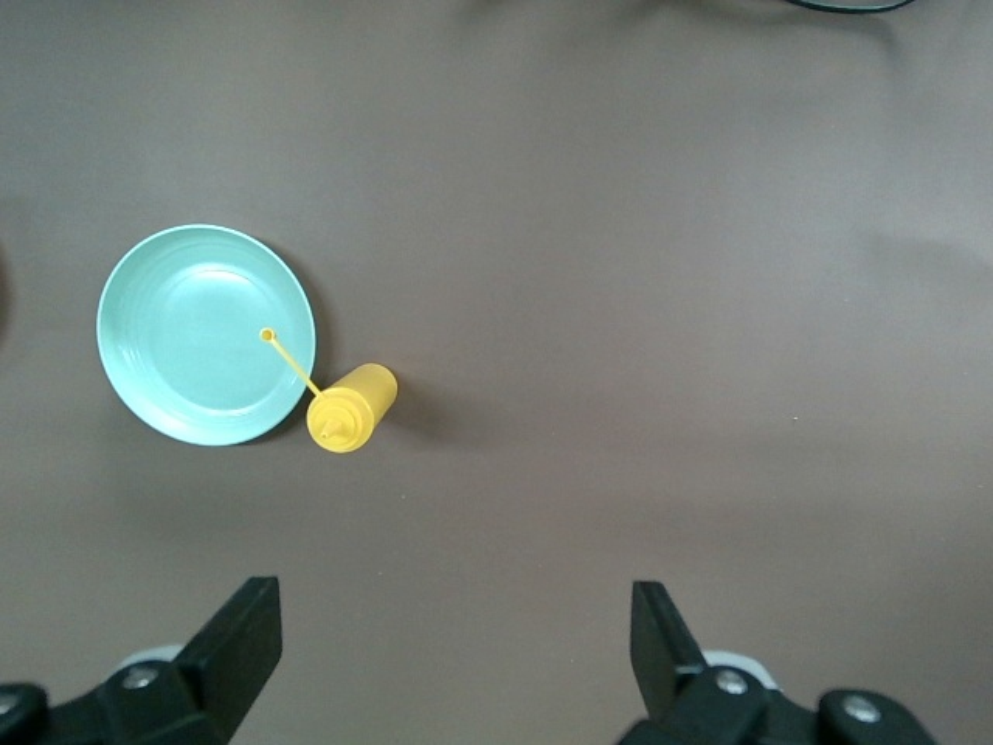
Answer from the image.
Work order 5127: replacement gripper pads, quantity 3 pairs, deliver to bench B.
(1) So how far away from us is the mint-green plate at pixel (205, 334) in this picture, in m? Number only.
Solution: 0.556
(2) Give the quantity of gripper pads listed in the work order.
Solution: 3 pairs
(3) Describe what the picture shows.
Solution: A light turquoise plate and a yellow squeeze bottle lie on a plain grey-brown surface, with two black gripper fingers at the bottom edge.
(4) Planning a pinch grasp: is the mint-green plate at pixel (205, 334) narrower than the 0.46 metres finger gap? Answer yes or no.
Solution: yes
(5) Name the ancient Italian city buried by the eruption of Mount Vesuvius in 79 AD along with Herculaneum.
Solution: Pompeii
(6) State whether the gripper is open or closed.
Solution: Open
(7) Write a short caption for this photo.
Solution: Turquoise plate and yellow squeeze bottle
